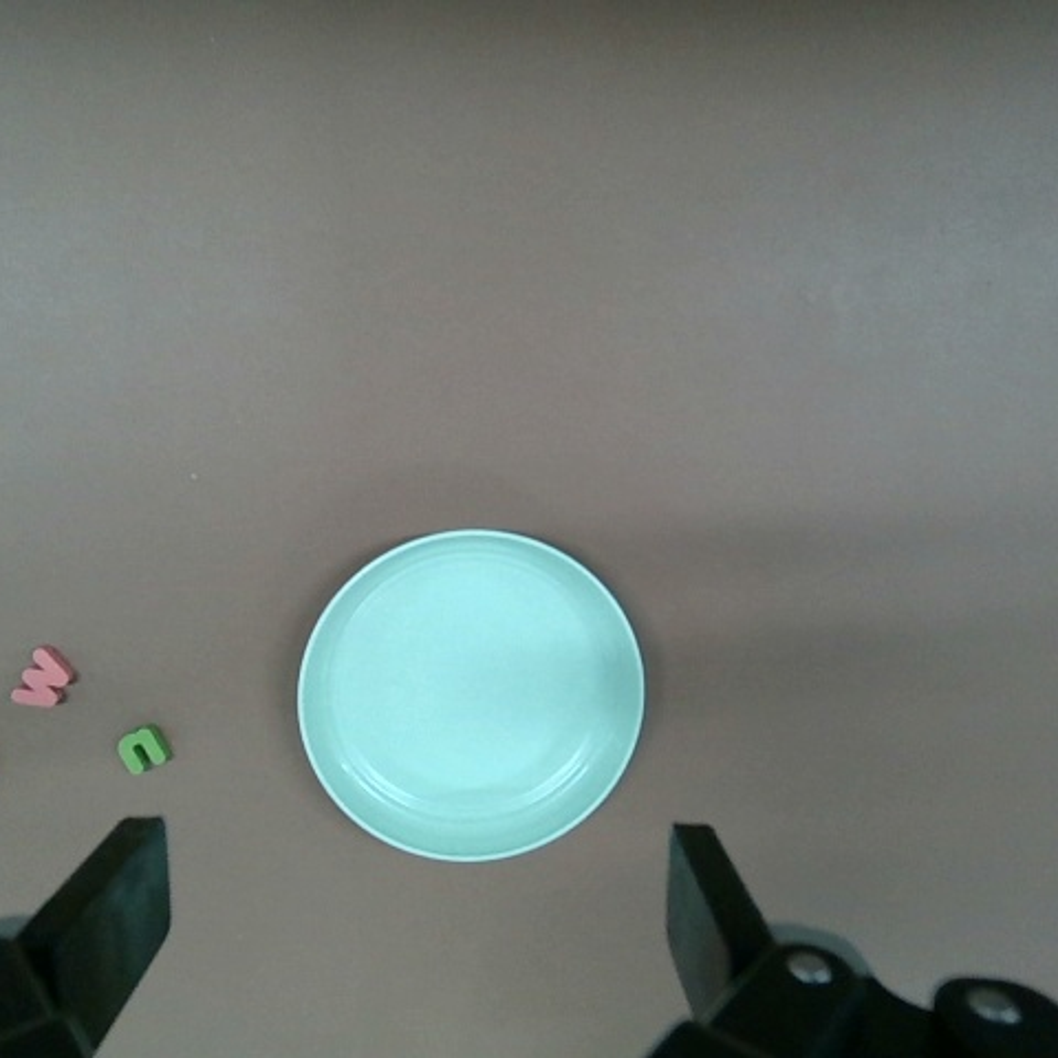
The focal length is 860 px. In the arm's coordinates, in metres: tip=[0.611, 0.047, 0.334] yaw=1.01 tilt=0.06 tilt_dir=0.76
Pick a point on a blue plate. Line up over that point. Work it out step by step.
Blue plate: at (472, 666)
Going straight down, the gripper lands at: (423, 562)
Error right in the image ≈ 0.028 m
Error up in the image ≈ -0.065 m
Image right, in the arm's axes = (cos(yaw), sin(yaw)) = (cos(1.01), sin(1.01)) = (0.532, 0.847)
Image up, in the arm's axes = (-sin(yaw), cos(yaw)) = (-0.847, 0.532)
Move = error right × image right + error up × image up = 0.028 × (0.532, 0.847) + (-0.065) × (-0.847, 0.532) = (0.070, -0.011) m
Goal = tip + move = (0.611, 0.047) + (0.070, -0.011) = (0.681, 0.036) m
Distance to move = √(0.070² + (-0.011)²) = 0.071 m
Lined up to begin with (within 0.02 m)? 0.071 ≥ 0.02, so no
